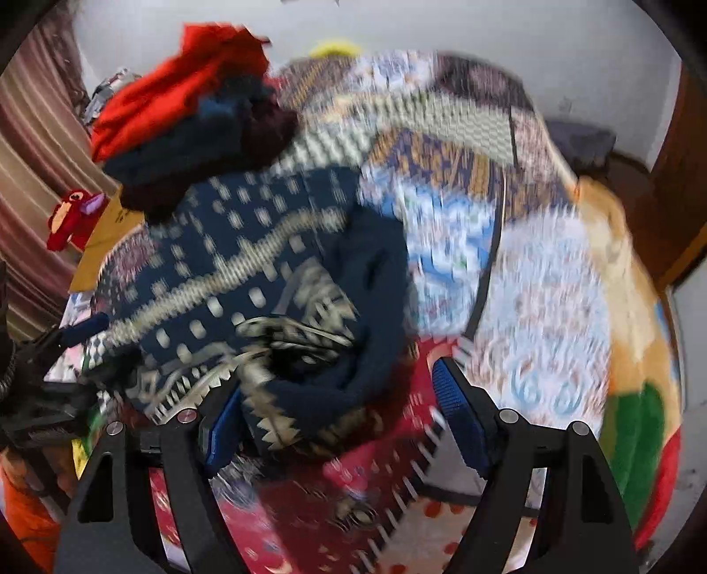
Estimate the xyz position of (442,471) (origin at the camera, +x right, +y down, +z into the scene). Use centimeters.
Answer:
(4.9, 9.0, 10.9)

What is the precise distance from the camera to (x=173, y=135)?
0.242m

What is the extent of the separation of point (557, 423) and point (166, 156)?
1.493 ft

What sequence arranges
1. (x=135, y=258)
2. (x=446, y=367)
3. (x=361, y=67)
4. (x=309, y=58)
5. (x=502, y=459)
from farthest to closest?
(x=309, y=58) → (x=361, y=67) → (x=135, y=258) → (x=446, y=367) → (x=502, y=459)

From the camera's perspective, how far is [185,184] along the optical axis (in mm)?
327

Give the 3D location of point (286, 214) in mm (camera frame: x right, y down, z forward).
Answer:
(-46, -60, 204)

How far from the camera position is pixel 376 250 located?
7.30 inches

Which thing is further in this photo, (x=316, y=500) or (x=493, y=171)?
(x=493, y=171)

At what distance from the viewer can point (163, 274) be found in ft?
0.552

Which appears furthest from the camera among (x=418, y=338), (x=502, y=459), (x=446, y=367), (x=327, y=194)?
(x=327, y=194)

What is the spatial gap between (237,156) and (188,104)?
0.107m

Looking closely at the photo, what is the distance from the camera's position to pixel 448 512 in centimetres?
9.2

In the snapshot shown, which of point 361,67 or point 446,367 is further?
point 361,67

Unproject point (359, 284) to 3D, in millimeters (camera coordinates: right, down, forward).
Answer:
(9, -5, 169)

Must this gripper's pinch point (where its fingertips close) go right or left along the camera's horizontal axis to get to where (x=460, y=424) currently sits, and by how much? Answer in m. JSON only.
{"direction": "right", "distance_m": 0.038}

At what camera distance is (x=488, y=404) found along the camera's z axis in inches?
2.98

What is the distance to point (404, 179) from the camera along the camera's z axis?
0.313 meters

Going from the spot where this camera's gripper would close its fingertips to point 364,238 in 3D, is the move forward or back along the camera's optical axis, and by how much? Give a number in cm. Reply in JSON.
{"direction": "forward", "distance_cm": 7.1}

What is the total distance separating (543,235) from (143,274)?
1.119 ft

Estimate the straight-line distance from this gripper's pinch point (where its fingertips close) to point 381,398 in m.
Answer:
0.038

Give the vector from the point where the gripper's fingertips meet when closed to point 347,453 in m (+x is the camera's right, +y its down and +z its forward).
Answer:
(0.001, 0.053, 0.003)

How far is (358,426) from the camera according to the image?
0.459ft

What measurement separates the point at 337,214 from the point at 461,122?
0.374m

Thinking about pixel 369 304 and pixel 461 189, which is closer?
pixel 369 304

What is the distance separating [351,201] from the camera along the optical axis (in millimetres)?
224

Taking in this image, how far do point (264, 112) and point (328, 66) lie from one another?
40.0 cm

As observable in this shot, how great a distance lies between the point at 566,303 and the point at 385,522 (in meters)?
0.179
